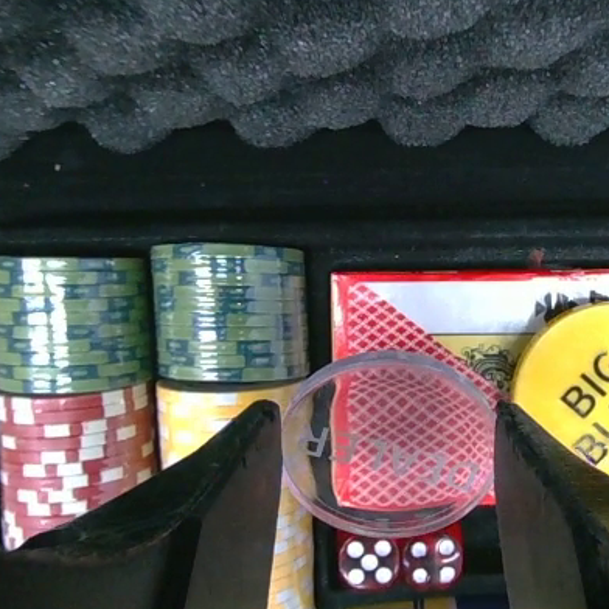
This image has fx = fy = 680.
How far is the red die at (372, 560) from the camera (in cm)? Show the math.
True span ~ 1.7 cm
Endpoints: (337, 560), (400, 560)
Span in pixels = 400 - 337 = 63 px
Depth = focal length * true span / span in pixels = 680 * 1.7 / 63 = 18.3 cm
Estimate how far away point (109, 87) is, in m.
0.134
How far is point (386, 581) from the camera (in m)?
0.188
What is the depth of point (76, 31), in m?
0.107
